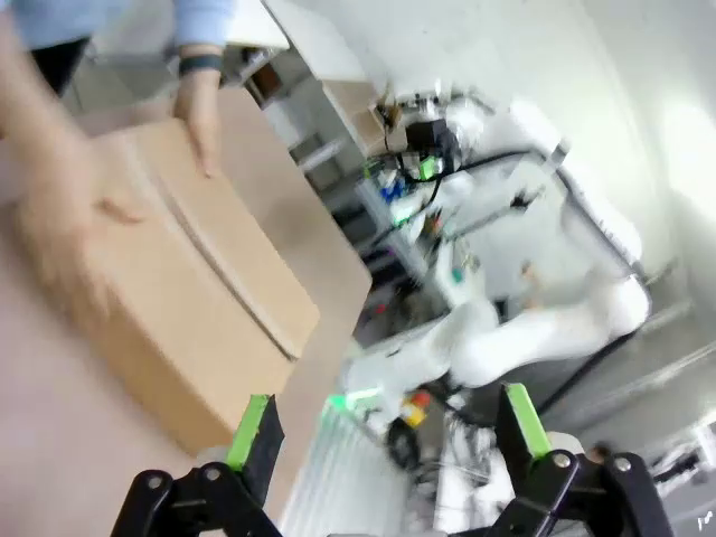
the spot at column 271, row 436 ↔ the spot at column 273, row 231 distance (millimeters) ... 657
est. distance the spot at column 95, row 44 to the spot at column 403, row 253 (millimeters) ... 1848
camera-to-spot at column 370, row 392 distance (millimeters) ... 921
viewer distance to the spot at column 95, row 44 (millimeters) ... 1417
depth reading for the spot at column 403, row 253 (millimeters) ... 1940
